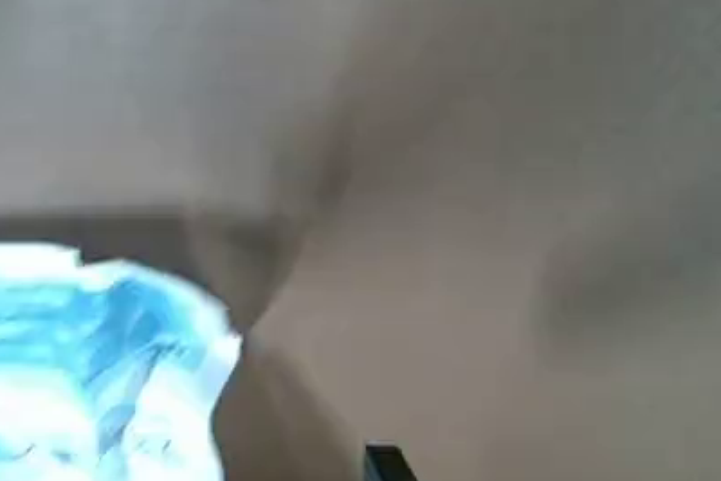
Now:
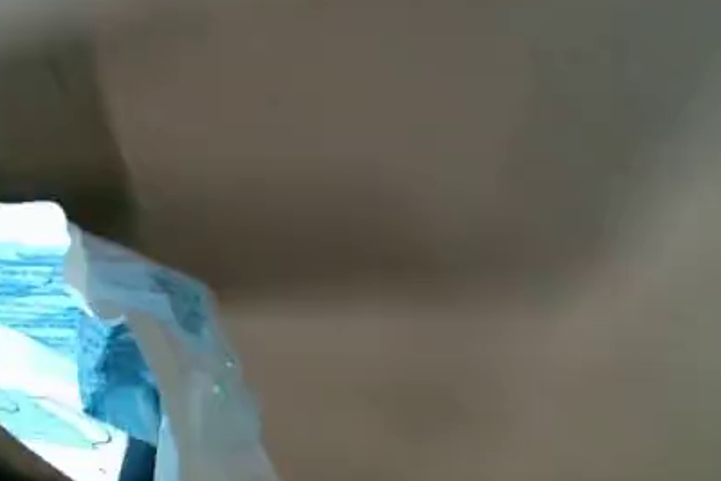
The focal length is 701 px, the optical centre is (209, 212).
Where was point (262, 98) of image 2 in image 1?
[262, 266]
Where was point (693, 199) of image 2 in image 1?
[649, 395]
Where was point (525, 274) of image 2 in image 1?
[496, 461]
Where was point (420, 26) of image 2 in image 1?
[410, 215]
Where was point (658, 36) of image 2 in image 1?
[613, 244]
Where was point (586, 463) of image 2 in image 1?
out of view
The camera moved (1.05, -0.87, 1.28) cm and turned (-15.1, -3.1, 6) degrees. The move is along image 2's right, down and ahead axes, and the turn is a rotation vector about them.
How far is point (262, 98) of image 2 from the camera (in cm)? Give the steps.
Same point in image 1: (262, 266)
Lens distortion: small
With the camera's turn undone = (262, 266) rotated by (15.1, 3.1, -6) degrees = (297, 72)
Parallax in x = 297 - 262 = 35 px
Pixels from centre = 297 - 209 = 88 px
Depth = (focal length · move right - pixels from centre · move ahead) / parallax = (701 · 1.05 - 88 · 1.28) / 35 = (736.05 - 112.64) / 35 = 623.41 / 35 = 17.8 cm
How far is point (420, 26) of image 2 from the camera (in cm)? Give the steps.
Same point in image 1: (410, 215)
Lens distortion: small
With the camera's turn undone = (410, 215) rotated by (15.1, 3.1, -6) degrees = (450, 0)
Parallax in x = 450 - 420 = 30 px
Pixels from centre = 450 - 209 = 241 px
Depth = (focal length · move right - pixels from centre · move ahead) / parallax = (701 · 1.05 - 241 · 1.28) / 30 = (736.05 - 308.48) / 30 = 427.57 / 30 = 14.3 cm
